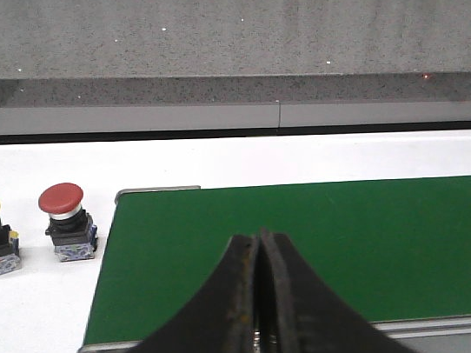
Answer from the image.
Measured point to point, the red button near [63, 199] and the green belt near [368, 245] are 11 in apart.
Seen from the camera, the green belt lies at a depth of 14 in.
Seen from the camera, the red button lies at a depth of 15 in.
